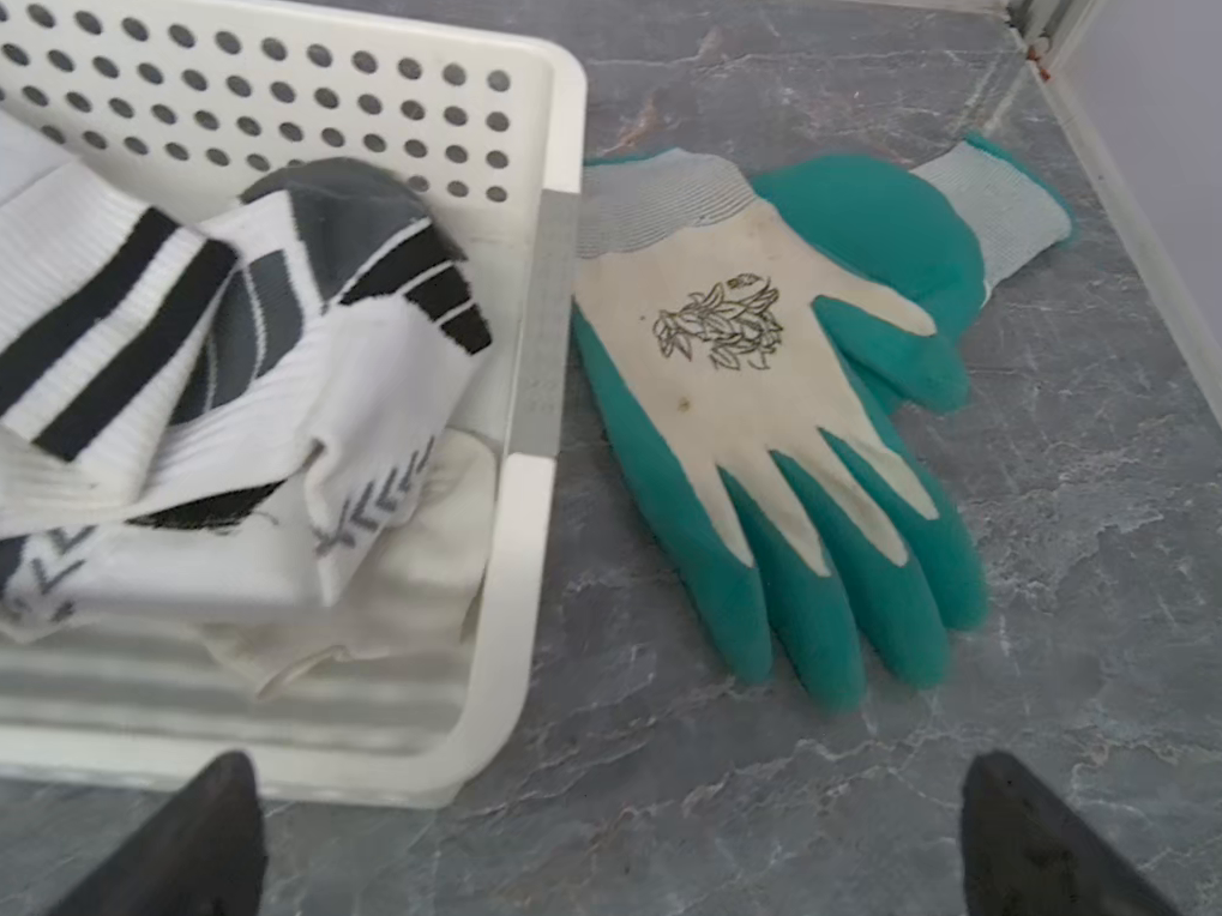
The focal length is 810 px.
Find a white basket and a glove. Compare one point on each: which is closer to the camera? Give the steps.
White basket: pixel (180, 84), depth ~ 27.7 cm
Glove: pixel (811, 534), depth ~ 23.8 cm
Compare the depths: 23.8 < 27.7
Closer to the camera: glove
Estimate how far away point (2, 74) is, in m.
0.276
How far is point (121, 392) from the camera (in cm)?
20.0
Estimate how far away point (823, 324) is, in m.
0.282
